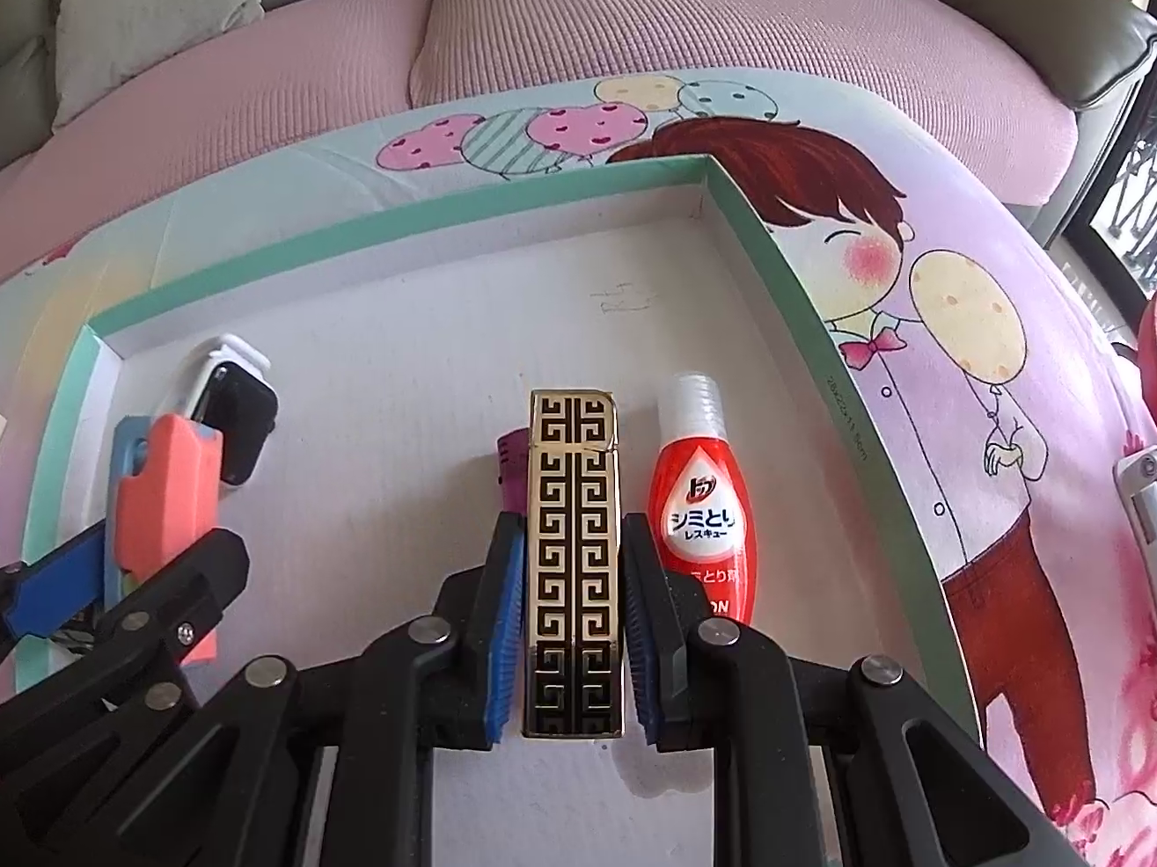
Prompt: How wide does the slim black-and-gold patterned lighter at (574,558) measure, in cm?
Response: 1.8

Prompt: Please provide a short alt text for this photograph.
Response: A robotic gripper holds a slim patterned object above a shallow tray of small household items.

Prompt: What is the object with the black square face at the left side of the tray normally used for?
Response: It appears to be a smartwatch, which is normally worn on the wrist to tell the time and show notifications.

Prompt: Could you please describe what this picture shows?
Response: A black gripper with blue pads grasps a slim gold and black object over a white tray with a green rim, which holds a red bottle and other small items and rests on a cloth printed with a cartoon child and balloons.

Prompt: Is the slim black-and-gold patterned lighter at (574,558) or is the red bottle at (702,523) the farther one from the camera?
Response: red bottle

